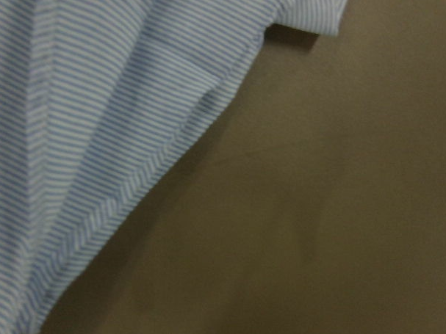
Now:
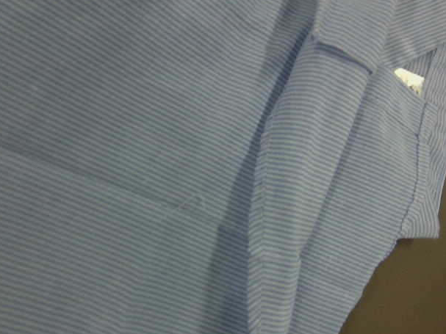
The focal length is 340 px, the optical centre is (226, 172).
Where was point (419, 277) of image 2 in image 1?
[304, 85]
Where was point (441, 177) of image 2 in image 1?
out of view
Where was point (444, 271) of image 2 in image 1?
[337, 85]
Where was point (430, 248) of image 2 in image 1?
[322, 52]
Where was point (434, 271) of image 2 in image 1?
[325, 81]
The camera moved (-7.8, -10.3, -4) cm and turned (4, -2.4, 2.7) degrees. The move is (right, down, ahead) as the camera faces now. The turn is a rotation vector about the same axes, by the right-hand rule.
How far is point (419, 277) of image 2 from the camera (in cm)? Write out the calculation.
Match in image 1: (304, 85)
Lens distortion: small
Corrected for the turn = (304, 85) rotated by (-4, 2.4, -2.7) degrees = (314, 105)
Parallax in y = 105 - 277 = -172 px
Pixels from centre = 105 - 172 = -67 px
Depth = (focal length * move down - pixels from centre * move ahead) / parallax = (340 * (-10.3) - (-67) * (-4)) / (-172) = (-3502 - 268) / (-172) = -3770 / (-172) = 21.9 cm
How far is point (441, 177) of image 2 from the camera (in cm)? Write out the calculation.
Match in image 1: out of view, so can't triangulate
Estimated depth ≈ 22.4 cm
